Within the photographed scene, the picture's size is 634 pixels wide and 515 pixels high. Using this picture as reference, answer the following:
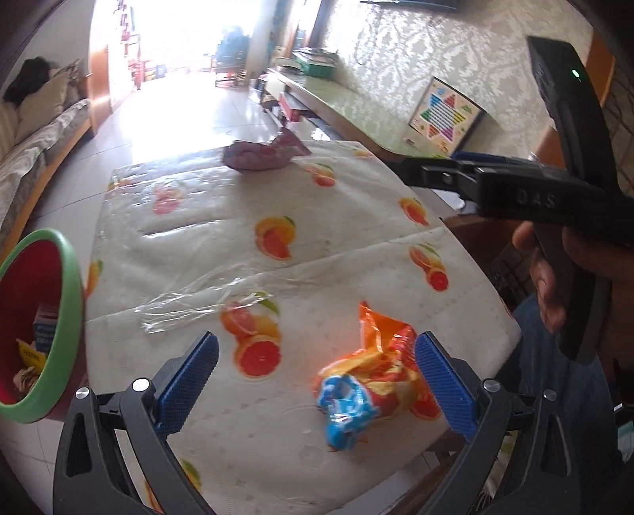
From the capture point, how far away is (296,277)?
25.5 cm

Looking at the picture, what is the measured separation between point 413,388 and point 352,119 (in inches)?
35.85

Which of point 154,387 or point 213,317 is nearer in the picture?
point 154,387

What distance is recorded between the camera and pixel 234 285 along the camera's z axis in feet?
0.758

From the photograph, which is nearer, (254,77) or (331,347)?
(331,347)

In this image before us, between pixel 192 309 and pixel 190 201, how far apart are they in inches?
6.41

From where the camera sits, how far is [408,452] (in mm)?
161

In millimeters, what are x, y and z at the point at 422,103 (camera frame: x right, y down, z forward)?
(473, -736, 847)

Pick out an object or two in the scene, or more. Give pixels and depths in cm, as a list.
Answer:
- pink wrapper [261, 152]: 33.5 cm
- fruit-print table cover [317, 221]: 31.4 cm

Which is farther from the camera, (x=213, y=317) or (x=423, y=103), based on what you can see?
(x=423, y=103)

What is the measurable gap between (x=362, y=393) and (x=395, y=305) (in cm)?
14.5

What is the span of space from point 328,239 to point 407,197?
0.208m

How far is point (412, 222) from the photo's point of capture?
0.365m

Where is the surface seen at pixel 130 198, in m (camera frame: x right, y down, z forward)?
(-0.273, -0.100, 0.267)

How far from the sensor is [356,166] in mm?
438

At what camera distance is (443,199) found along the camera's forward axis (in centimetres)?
62.2

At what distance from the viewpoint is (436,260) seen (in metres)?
0.323

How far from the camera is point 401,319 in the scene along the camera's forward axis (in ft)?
0.818
